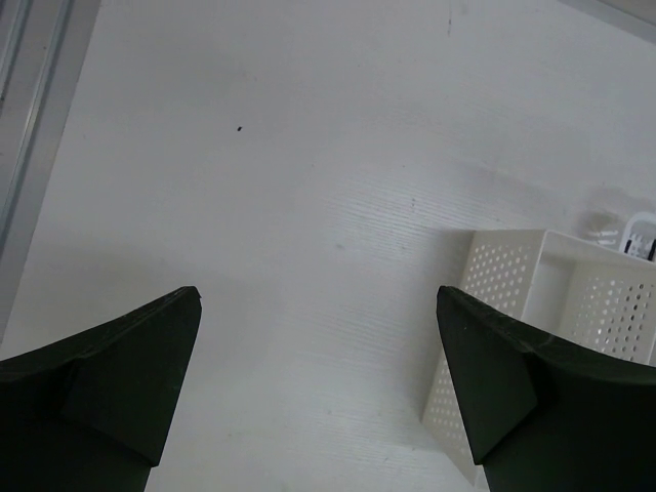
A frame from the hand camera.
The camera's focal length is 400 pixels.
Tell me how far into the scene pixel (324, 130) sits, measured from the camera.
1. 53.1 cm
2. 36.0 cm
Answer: 2. 36.0 cm
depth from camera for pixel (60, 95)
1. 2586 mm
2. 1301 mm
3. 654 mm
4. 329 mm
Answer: 4. 329 mm
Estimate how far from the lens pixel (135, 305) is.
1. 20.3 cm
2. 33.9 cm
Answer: 2. 33.9 cm
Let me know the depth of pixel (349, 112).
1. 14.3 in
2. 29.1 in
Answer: 1. 14.3 in
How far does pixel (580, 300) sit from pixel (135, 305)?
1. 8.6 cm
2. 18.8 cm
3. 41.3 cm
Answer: 3. 41.3 cm
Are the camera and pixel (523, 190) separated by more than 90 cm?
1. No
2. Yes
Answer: 1. No
